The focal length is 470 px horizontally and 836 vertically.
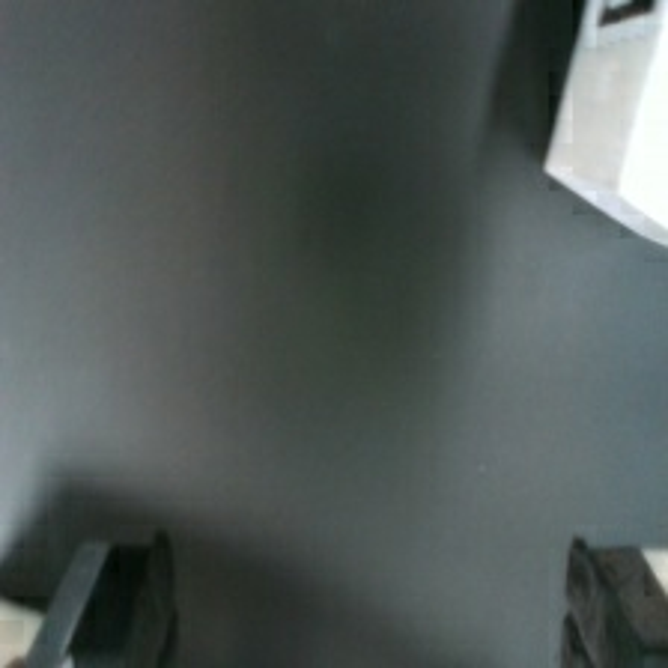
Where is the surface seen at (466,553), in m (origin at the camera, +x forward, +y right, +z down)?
(0.137, 0.037, 0.037)

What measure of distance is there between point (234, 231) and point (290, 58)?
2.8 centimetres

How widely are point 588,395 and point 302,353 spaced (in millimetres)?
81

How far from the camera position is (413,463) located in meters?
0.132

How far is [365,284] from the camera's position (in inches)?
4.87

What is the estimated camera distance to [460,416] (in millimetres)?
131

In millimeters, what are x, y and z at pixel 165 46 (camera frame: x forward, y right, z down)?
(111, -41, -37)

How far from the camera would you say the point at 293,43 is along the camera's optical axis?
0.114 meters

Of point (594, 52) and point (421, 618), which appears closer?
point (594, 52)

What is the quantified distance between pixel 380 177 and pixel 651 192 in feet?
0.191

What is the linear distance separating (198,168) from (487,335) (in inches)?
3.13

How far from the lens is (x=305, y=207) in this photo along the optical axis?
12.0 cm

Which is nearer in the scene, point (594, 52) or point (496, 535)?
point (594, 52)

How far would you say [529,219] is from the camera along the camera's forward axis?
0.125m

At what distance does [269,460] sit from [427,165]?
0.199 feet

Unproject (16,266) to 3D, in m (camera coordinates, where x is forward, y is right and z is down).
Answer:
(0.114, -0.078, -0.008)

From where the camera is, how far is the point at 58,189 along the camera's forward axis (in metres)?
0.113

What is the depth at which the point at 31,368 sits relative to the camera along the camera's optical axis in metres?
0.117

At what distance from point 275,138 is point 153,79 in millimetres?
29

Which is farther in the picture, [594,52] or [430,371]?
[430,371]

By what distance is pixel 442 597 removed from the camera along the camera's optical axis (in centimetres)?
13.8
